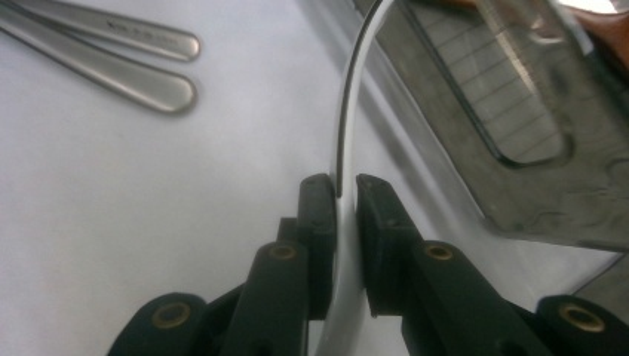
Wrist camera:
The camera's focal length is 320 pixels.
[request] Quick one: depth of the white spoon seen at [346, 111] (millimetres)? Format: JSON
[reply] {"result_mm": 96}
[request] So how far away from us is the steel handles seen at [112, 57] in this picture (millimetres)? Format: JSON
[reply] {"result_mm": 135}
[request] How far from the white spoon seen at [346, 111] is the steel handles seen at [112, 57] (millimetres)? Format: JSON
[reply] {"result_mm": 107}
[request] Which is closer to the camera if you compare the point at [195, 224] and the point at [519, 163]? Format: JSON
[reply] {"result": "point at [519, 163]"}
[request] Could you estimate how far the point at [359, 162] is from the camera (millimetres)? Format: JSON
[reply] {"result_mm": 142}
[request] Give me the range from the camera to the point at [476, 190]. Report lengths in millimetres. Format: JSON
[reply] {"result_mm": 138}
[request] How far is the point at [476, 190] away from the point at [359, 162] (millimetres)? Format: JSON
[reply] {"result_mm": 51}
